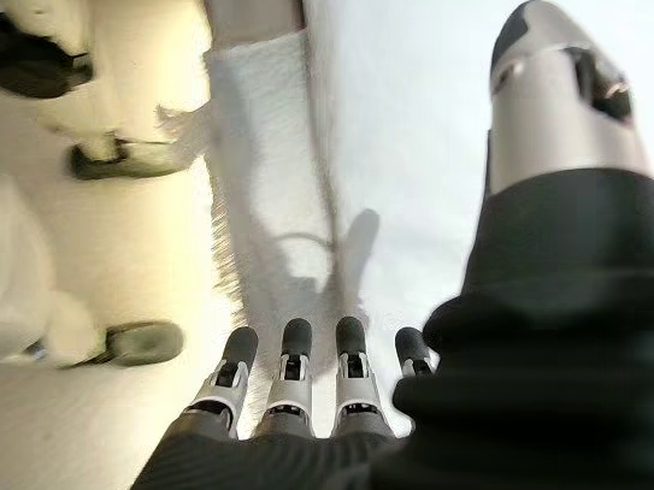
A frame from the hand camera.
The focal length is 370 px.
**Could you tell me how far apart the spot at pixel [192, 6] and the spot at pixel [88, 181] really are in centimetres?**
39.0

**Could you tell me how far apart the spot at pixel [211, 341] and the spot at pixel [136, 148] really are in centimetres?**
33.8

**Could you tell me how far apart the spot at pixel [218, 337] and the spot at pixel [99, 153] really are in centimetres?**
35.3

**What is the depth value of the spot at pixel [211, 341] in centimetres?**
54.9

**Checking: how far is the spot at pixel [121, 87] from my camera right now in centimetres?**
61.9

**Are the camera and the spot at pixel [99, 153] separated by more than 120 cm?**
No.

